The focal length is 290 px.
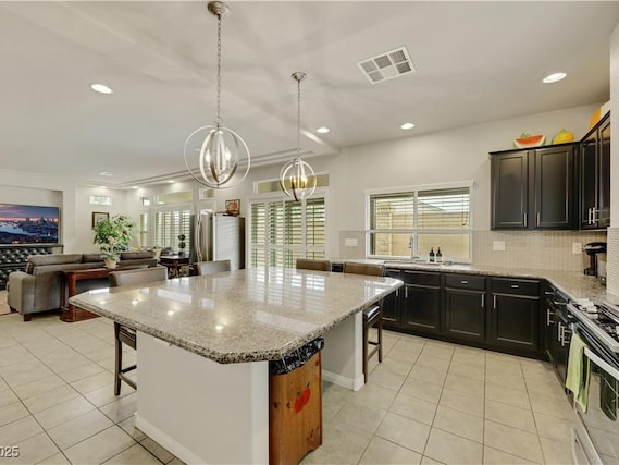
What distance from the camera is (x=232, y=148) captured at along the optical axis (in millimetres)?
4881

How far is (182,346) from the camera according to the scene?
1137mm

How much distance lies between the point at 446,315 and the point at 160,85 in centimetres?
400

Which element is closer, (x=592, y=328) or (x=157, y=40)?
(x=592, y=328)

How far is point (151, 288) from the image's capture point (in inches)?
85.8

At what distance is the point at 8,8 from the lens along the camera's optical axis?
5.85 ft

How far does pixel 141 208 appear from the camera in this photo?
884 centimetres

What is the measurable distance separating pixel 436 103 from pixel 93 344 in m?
4.90

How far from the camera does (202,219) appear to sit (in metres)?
6.18

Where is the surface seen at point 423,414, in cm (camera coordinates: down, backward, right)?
(136, -221, 85)

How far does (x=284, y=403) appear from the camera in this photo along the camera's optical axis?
1.51 meters

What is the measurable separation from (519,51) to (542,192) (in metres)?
1.70

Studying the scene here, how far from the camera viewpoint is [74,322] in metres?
4.23

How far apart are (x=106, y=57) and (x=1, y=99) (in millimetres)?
1829

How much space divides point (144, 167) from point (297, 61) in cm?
517

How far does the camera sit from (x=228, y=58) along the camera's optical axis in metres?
2.41

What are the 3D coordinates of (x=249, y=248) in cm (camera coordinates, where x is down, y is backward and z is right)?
(36, -635, -131)

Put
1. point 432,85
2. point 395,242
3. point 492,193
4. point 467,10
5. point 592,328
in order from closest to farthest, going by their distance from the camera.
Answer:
point 592,328 < point 467,10 < point 432,85 < point 492,193 < point 395,242

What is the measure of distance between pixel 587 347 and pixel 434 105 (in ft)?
8.93

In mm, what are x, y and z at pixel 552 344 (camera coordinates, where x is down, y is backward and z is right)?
(1074, -2841, 2321)

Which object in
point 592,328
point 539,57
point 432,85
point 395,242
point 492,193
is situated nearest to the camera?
point 592,328

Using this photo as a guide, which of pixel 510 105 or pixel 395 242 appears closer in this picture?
pixel 510 105
